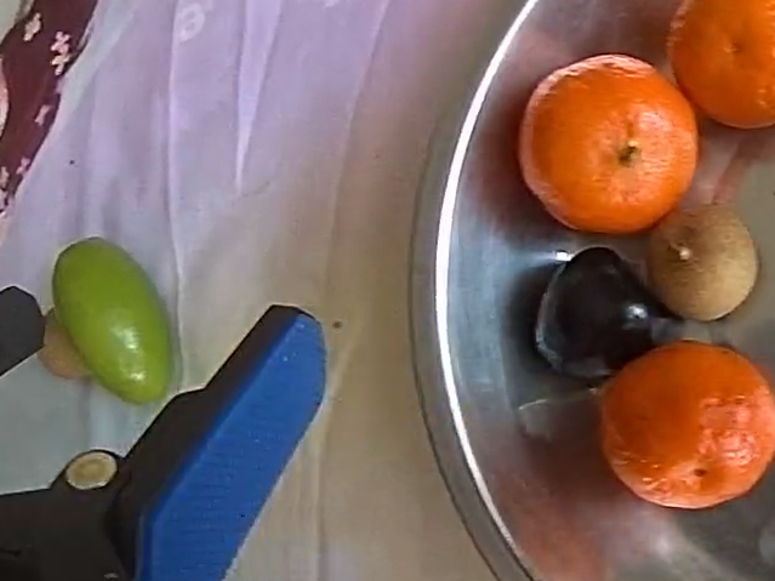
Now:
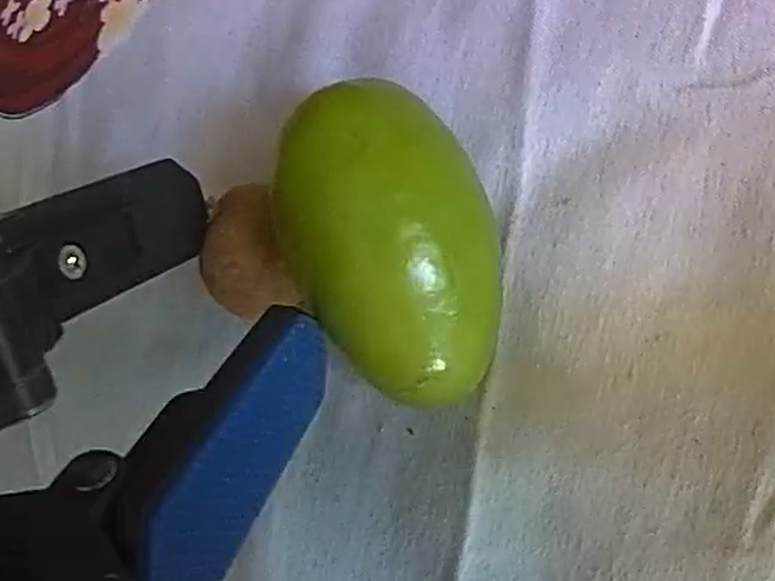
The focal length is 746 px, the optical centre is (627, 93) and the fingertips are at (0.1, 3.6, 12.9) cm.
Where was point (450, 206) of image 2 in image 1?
[132, 293]
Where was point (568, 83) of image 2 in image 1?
[186, 213]
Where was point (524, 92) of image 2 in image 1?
[170, 223]
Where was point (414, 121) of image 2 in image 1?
[106, 251]
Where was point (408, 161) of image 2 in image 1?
[104, 270]
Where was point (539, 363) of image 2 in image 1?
[199, 368]
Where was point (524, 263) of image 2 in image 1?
[186, 316]
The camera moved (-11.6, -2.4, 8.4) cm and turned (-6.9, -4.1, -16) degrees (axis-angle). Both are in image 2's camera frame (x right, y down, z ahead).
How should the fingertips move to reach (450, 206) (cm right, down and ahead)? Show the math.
Same point in image 1: (132, 293)
Lens distortion: too large to triangulate
Depth by eye ≈ 11.0 cm
Right of the camera = (x - centre x) * depth / focal length = (450 - 627) * 11.0 / 746 = -2.6 cm
Down from the camera = (y - centre y) * depth / focal length = (206 - 93) * 11.0 / 746 = 1.7 cm
From the fingertips = (right, down, depth) - fingertips = (-2.6, 1.7, 11.0) - (0.1, 3.6, 12.9) = (-2.7, -1.9, -1.9) cm
Is that point where the fingertips would close? no
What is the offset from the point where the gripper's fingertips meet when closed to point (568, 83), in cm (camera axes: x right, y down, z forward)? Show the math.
Same point in image 1: (186, 213)
Lens distortion: too large to triangulate
Depth by eye ≈ 13.3 cm
Right of the camera = (x - centre x) * depth / focal length = (568 - 627) * 13.3 / 746 = -1.1 cm
Down from the camera = (y - centre y) * depth / focal length = (83 - 93) * 13.3 / 746 = -0.2 cm
From the fingertips = (right, down, depth) - fingertips = (-1.1, -0.2, 13.3) - (0.1, 3.6, 12.9) = (-1.2, -3.8, 0.4) cm
Is that point where the fingertips would close? no
